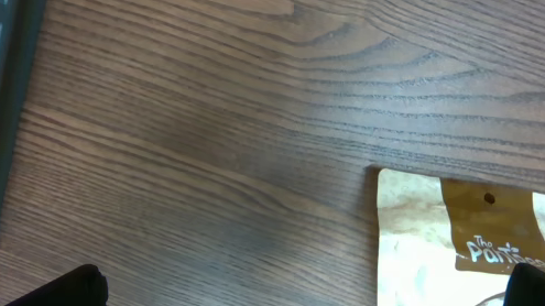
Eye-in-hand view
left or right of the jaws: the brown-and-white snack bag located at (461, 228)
right

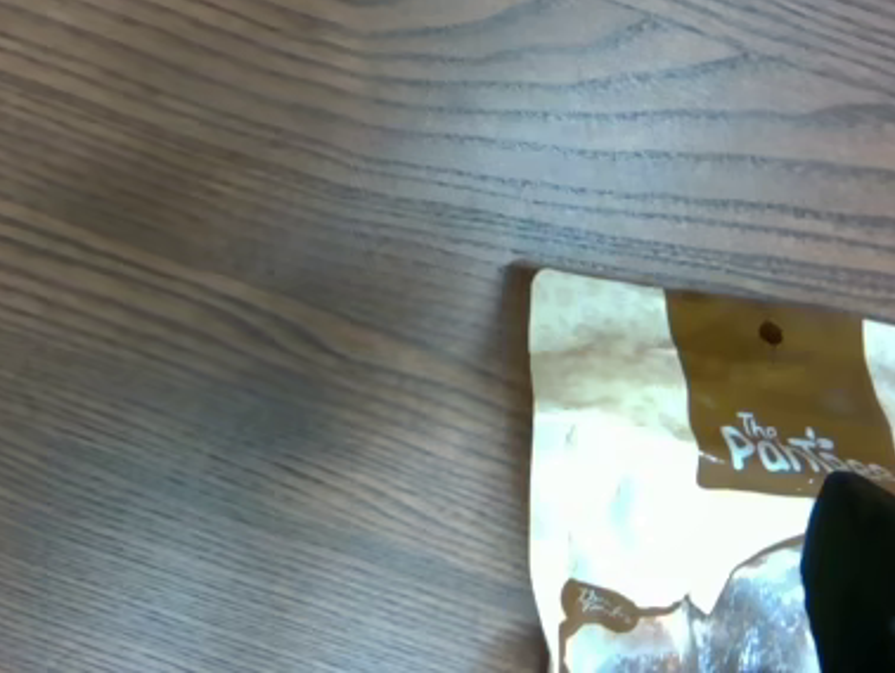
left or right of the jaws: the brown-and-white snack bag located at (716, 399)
right

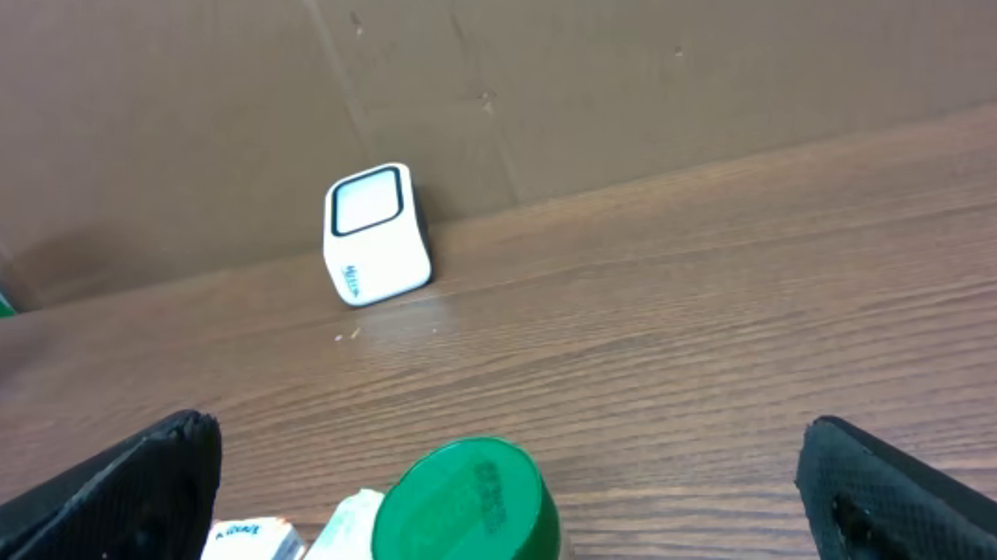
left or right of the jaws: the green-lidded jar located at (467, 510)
left

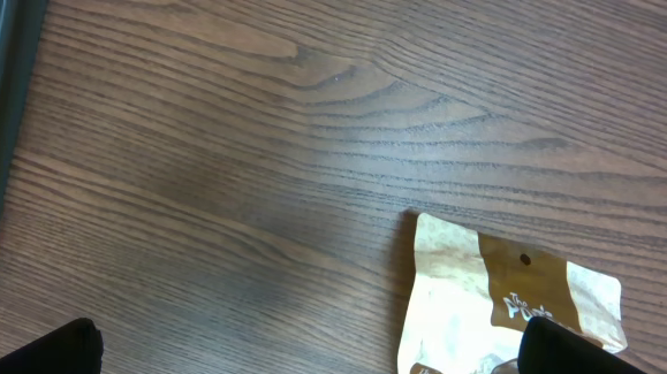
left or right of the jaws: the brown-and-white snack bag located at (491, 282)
right

